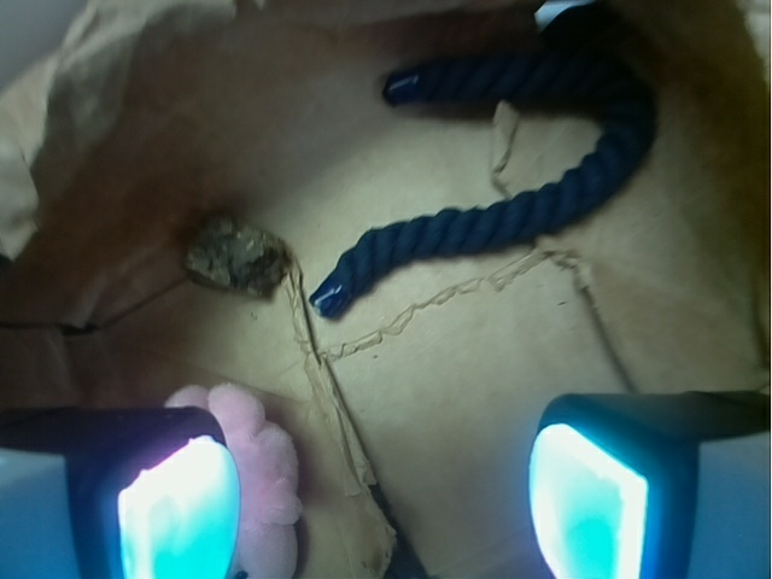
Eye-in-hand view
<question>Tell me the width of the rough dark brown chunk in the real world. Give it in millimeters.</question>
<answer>26 millimeters</answer>
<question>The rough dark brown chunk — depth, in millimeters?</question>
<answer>150 millimeters</answer>
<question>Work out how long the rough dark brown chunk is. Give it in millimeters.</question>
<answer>38 millimeters</answer>
